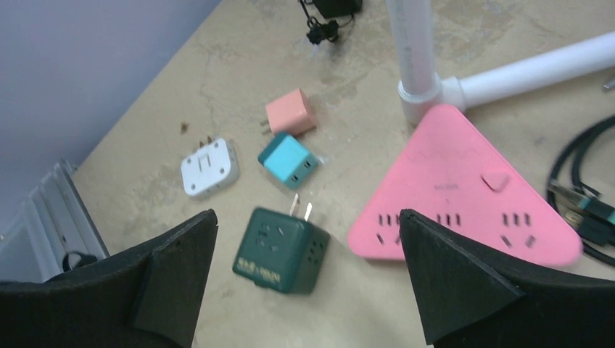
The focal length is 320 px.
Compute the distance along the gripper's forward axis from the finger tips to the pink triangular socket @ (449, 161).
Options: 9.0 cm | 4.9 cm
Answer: 9.0 cm
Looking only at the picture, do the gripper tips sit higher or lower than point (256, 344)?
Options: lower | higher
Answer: higher
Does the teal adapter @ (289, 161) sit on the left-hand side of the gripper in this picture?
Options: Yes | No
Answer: Yes
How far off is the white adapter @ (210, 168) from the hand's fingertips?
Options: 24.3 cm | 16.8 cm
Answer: 24.3 cm
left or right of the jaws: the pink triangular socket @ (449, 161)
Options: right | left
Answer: right
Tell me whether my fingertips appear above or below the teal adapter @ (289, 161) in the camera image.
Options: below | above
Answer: below
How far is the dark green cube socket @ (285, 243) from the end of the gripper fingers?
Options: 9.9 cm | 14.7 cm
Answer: 9.9 cm
